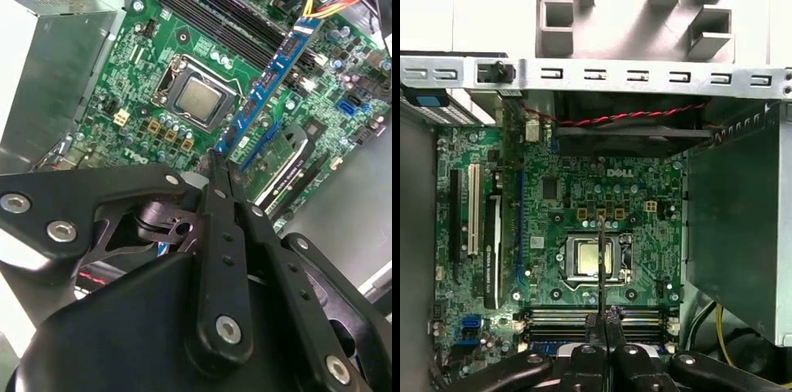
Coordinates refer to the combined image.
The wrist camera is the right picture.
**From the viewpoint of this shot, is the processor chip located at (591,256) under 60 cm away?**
yep

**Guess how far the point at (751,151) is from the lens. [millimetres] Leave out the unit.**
217

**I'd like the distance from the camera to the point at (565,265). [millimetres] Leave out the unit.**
315

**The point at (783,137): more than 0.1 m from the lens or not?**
yep

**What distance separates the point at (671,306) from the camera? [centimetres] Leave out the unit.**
32.6

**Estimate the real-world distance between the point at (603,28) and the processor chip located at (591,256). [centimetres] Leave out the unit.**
23.3

